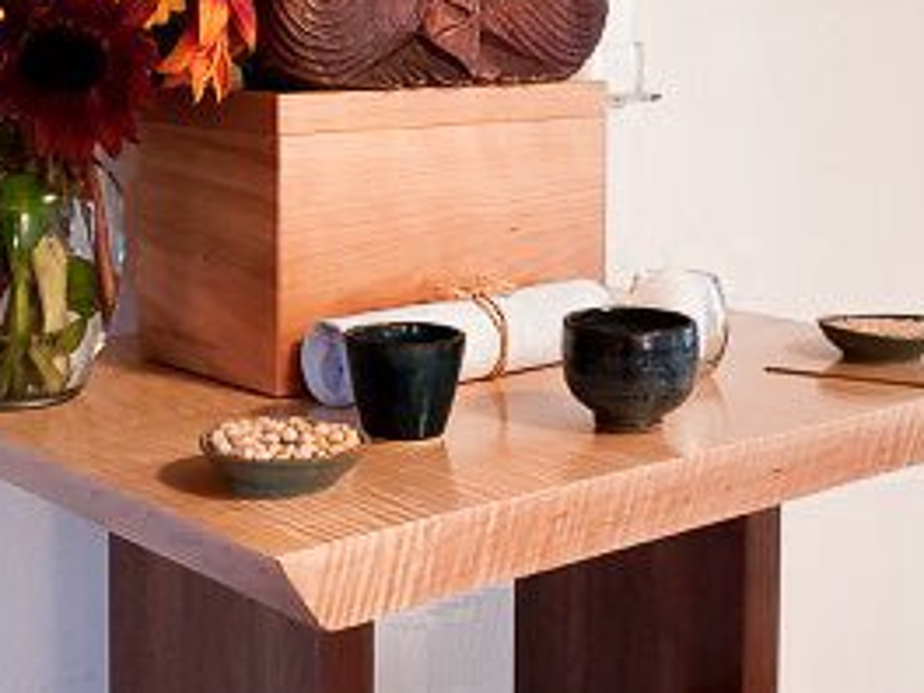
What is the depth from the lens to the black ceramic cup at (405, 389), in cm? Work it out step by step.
Edges: (405, 320), (405, 443)
Physical size across the line of sight ~ 7.1 cm
Apparent size = 443 - 320 = 123 px
Focal length ~ 1630 px
Depth = focal length * physical size / apparent size = 1630 * 7.1 / 123 = 94.1 cm
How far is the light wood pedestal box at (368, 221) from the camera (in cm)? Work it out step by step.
Edges: (128, 244), (607, 227)
Physical size across the line of sight ~ 32.0 cm
Apparent size = sqrt((607 - 128)**2 + (244 - 227)**2) = 479 px
Depth = focal length * physical size / apparent size = 1630 * 32.0 / 479 = 108.9 cm
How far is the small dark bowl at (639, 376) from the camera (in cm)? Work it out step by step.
Edges: (561, 366), (700, 366)
Physical size across the line of sight ~ 8.1 cm
Apparent size = 700 - 561 = 139 px
Depth = focal length * physical size / apparent size = 1630 * 8.1 / 139 = 95.0 cm
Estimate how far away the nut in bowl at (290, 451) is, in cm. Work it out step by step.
Edges: (202, 455), (360, 448)
Physical size across the line of sight ~ 8.2 cm
Apparent size = sqrt((360 - 202)**2 + (455 - 448)**2) = 158 px
Depth = focal length * physical size / apparent size = 1630 * 8.2 / 158 = 84.6 cm
